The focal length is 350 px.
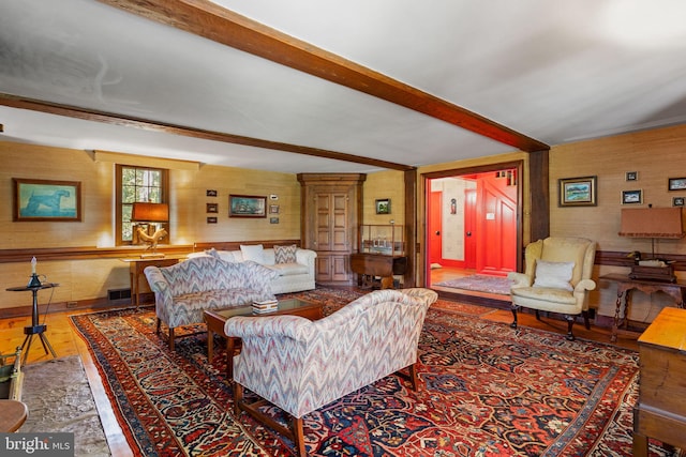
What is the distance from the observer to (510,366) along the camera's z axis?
314cm

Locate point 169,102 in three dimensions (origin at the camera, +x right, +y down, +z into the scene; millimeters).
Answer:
(-1640, -1198, 3270)

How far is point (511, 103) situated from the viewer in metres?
3.27

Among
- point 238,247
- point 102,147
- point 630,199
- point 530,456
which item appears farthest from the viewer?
point 238,247

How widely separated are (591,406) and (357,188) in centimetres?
587

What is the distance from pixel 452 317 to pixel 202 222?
15.8ft

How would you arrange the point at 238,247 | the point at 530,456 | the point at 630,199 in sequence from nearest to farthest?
the point at 530,456 < the point at 630,199 < the point at 238,247

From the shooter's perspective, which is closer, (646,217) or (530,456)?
(530,456)

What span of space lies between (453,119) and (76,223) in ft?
18.7

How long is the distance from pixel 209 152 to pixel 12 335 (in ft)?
11.2

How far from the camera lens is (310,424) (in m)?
2.24

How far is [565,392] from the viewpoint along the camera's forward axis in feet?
8.75

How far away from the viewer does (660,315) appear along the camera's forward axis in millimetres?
2076

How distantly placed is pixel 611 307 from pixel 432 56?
417 centimetres

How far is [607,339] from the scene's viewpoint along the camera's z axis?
3914 millimetres

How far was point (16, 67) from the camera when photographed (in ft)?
8.30

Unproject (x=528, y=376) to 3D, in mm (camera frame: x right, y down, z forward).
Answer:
(1588, 1263, 2947)

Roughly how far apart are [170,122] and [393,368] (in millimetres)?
3521

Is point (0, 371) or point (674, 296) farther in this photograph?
point (674, 296)

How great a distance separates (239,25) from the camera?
6.21 feet

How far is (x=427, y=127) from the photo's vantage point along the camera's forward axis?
4.14 m

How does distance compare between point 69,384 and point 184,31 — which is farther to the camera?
point 69,384

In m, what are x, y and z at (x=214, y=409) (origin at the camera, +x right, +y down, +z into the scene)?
(-0.89, 1.26, 2.41)
